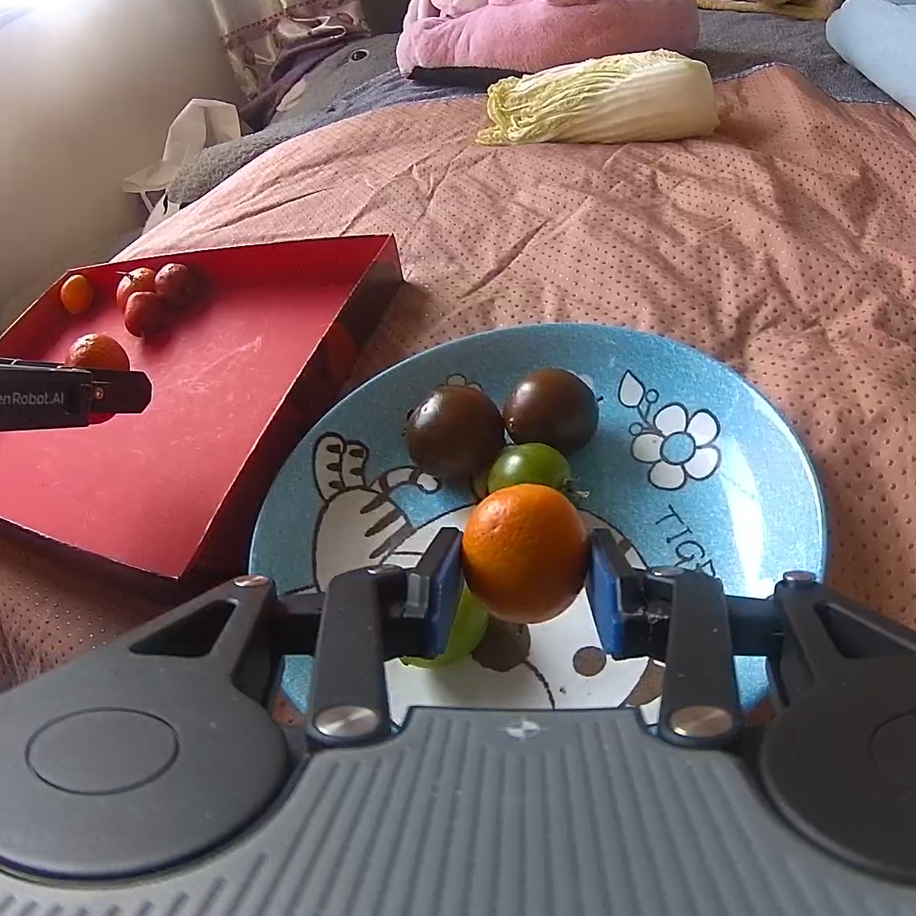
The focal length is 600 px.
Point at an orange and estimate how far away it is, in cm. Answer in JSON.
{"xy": [524, 550], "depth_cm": 12.3}
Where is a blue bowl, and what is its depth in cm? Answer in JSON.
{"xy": [767, 413], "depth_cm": 21.6}
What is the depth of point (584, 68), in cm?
44.4
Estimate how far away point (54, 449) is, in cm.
28.8
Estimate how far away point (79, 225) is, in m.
1.081
